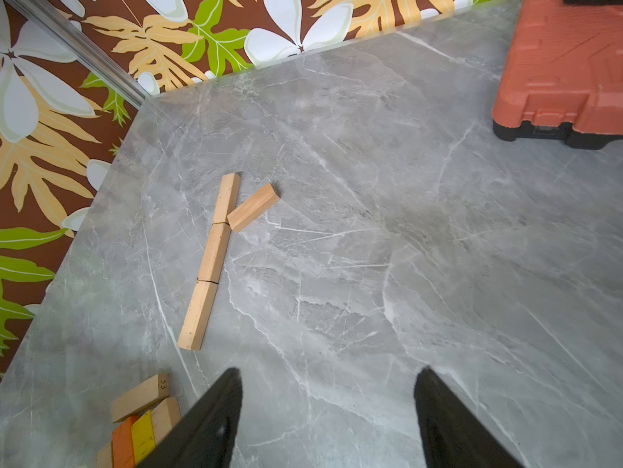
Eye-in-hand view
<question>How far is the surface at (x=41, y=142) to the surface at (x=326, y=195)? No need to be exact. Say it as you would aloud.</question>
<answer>sixty-three centimetres</answer>
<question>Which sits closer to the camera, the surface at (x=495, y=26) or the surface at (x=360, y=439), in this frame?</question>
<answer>the surface at (x=360, y=439)</answer>
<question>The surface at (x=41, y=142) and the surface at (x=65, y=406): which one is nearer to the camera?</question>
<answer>the surface at (x=65, y=406)</answer>
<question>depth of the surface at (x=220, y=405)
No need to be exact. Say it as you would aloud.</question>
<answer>eight centimetres</answer>
